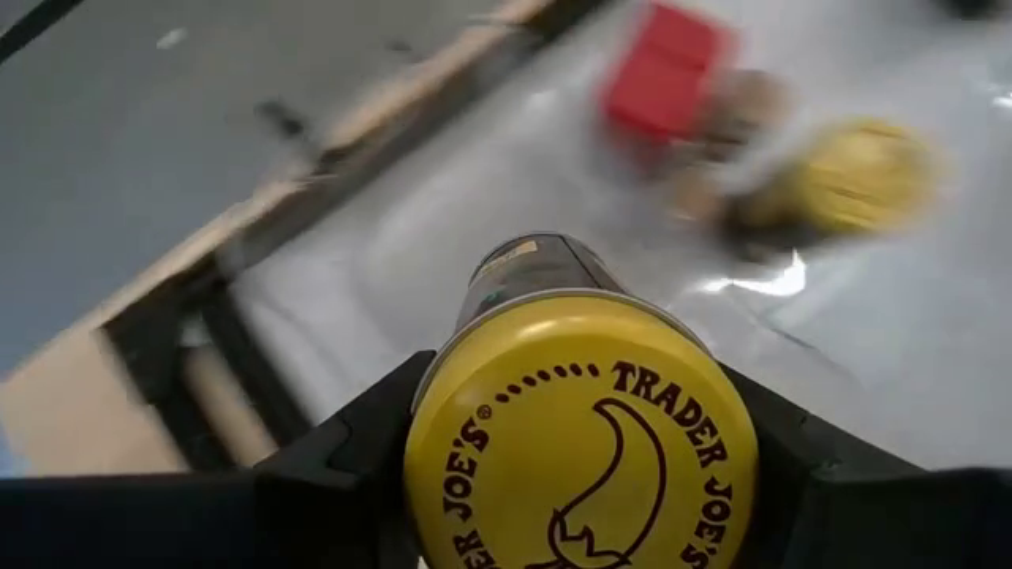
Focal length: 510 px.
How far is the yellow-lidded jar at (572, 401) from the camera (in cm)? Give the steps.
Actual size: about 4.5 cm
Edge pixels: (413, 401), (742, 401)
Apparent size = 742 - 413 = 329 px
Depth = focal length * actual size / apparent size = 510 * 4.5 / 329 = 7.0 cm
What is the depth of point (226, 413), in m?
0.33
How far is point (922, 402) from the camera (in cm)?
29.6
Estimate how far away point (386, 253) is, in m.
0.34
